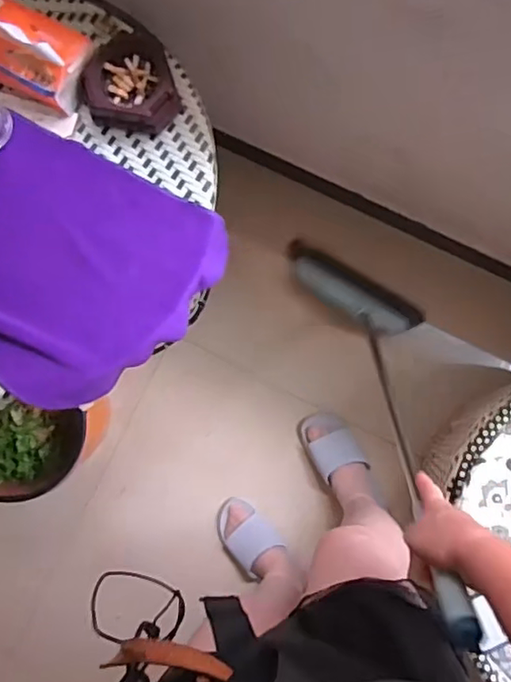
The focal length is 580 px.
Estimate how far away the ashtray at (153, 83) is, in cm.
76.6
